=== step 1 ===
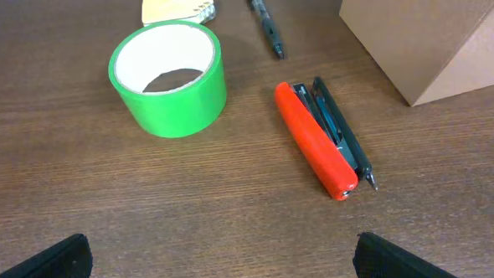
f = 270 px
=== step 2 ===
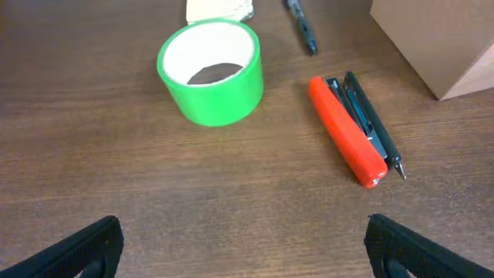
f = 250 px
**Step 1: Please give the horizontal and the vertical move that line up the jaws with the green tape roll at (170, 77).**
left 56 millimetres, up 20 millimetres

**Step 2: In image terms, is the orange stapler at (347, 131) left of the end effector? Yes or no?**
no

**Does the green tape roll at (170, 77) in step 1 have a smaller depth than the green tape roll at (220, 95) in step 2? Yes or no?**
no

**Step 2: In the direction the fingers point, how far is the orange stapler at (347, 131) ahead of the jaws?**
104 millimetres

